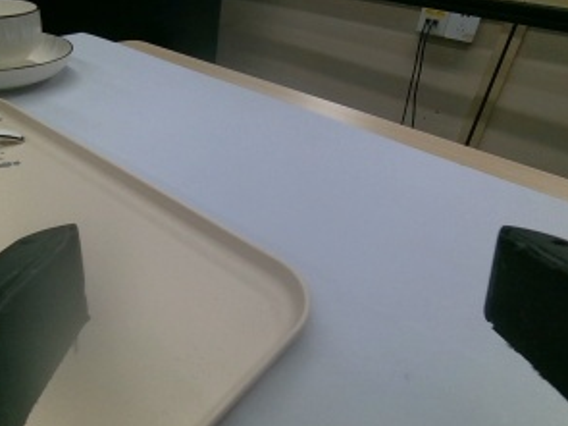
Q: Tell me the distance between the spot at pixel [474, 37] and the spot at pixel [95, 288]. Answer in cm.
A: 138.6 cm.
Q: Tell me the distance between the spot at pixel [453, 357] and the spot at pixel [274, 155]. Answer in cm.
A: 21.4 cm.
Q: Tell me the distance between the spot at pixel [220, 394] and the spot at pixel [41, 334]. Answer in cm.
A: 12.0 cm.
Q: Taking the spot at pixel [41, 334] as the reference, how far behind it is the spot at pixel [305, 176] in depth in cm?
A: 26.8 cm.
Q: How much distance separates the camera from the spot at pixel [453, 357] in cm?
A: 20.8 cm.
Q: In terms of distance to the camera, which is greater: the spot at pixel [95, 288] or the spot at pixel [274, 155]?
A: The spot at pixel [274, 155].
